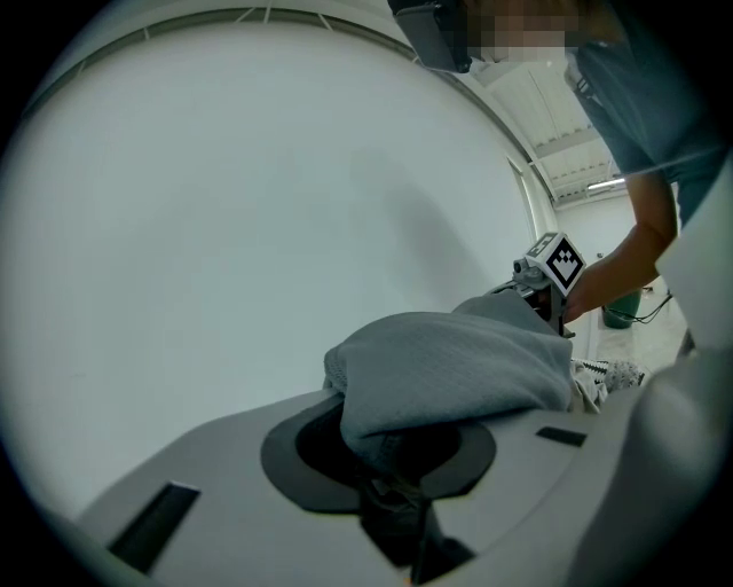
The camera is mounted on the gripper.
more distant: the point at <443, 186> or the point at <352, 308> = point at <443, 186>
range to the point at <218, 302> (cm) = 29.1
camera range to the point at <400, 224> (cm) = 50.1
the point at <211, 283> observed depth (cm) = 28.5
